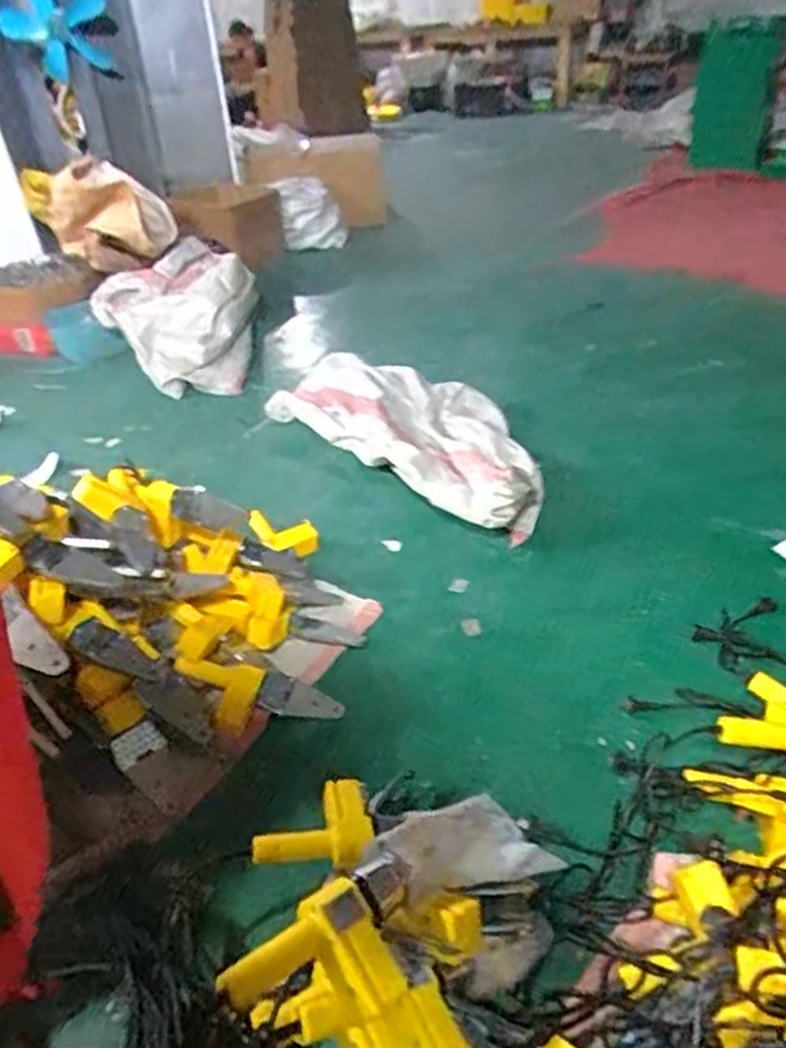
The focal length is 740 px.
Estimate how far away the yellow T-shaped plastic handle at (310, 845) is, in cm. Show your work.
Edge pixels: (256, 863), (361, 784)
Physical span: about 17.6 cm
Span in pixels = sqrt((361 - 256)^2 + (863 - 784)^2) = 131 px
Distance = focal length * physical span / span in pixels = 740 * 17.6 / 131 = 99.4 cm
